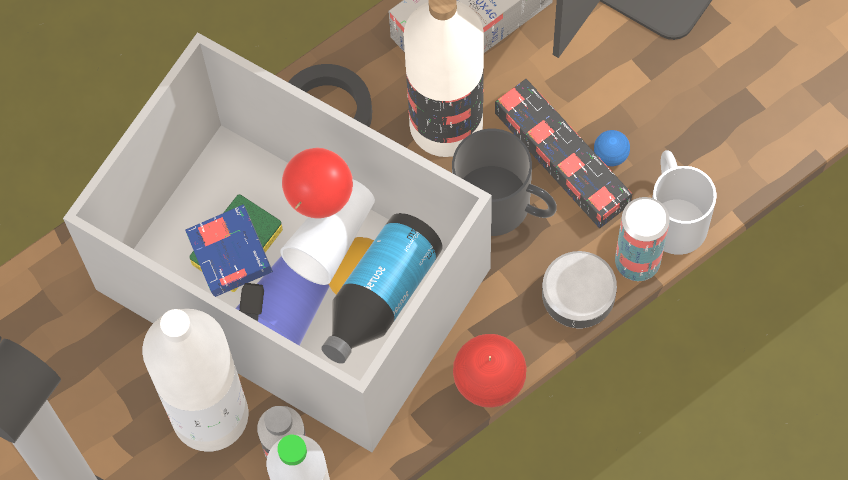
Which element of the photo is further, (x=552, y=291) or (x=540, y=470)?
(x=540, y=470)

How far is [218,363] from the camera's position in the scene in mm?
2259

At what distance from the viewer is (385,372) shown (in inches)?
91.00

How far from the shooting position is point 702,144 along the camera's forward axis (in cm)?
259.8

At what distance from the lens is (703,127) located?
260.6 centimetres

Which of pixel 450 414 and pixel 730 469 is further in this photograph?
pixel 730 469

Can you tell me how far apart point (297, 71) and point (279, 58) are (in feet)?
2.310

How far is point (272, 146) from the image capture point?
257.9cm

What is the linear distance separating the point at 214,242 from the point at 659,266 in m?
0.514

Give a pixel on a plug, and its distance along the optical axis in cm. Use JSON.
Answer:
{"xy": [252, 300], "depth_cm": 242.1}

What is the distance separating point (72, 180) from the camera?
327.5 centimetres

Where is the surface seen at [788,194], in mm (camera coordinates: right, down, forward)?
(432, -54, 2586)

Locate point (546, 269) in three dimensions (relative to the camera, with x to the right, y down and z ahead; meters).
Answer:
(0.143, 0.034, 2.544)

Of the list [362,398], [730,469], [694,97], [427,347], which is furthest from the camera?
[730,469]

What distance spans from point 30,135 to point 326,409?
1.073 metres

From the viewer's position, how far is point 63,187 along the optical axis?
327.1 centimetres

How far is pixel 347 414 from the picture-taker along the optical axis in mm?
2378

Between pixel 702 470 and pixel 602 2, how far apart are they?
766mm
